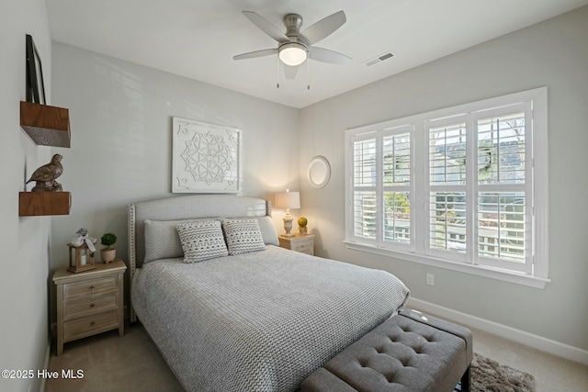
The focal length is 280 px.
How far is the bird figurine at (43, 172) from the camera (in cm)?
136.7
